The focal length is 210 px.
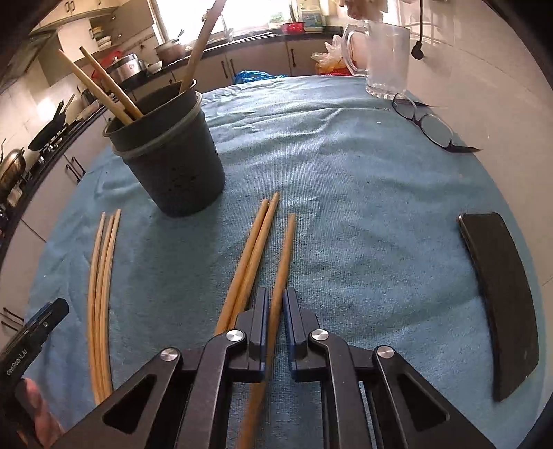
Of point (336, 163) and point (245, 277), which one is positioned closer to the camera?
point (245, 277)

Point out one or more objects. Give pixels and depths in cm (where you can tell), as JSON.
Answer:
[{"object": "cloth", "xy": [346, 173], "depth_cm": 18.0}, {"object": "black flat case", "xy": [501, 294]}, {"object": "glass mug", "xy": [384, 59]}, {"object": "dark utensil holder", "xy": [169, 155], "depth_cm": 12.9}]

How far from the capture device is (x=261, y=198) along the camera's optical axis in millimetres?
178

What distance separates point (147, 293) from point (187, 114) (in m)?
0.138

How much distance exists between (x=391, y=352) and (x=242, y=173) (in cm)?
18.9

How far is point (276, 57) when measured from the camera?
3.015ft

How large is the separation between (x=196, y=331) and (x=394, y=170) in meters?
0.215

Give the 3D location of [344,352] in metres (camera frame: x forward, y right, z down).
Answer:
(0.067, 0.026, 0.042)

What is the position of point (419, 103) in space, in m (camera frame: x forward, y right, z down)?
(0.247, 0.258, -0.237)

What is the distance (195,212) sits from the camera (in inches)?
7.13

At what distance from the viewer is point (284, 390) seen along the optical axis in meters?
0.097

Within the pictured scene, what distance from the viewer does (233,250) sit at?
0.154 metres

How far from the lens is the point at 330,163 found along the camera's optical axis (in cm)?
18.9

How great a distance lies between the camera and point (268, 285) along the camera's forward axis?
13.5 centimetres

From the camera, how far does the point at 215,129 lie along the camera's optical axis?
26.6 cm

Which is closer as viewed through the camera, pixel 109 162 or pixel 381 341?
pixel 381 341

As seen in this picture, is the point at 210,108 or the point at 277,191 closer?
the point at 277,191

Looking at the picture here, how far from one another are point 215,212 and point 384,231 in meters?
0.138
